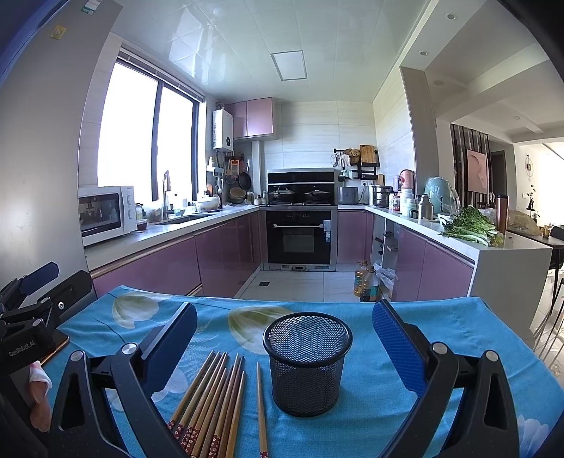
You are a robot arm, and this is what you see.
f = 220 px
- What's the camera depth reading for the oven at (299, 236)?
- approximately 250 cm
- Find the distance between the blue floral tablecloth at (440, 327) and the camera.
- approximately 29 cm
- How far back from the lens is pixel (418, 367)?
- approximately 6 cm
- Could you figure out which of pixel (226, 146) and pixel (183, 181) is farther away?
- pixel (226, 146)
- What depth would a depth sensor at the camera report for pixel (374, 240)?
- approximately 207 cm
- Let me check the distance from the blue floral tablecloth at (440, 327) to the oven at (299, 236).
- approximately 222 cm
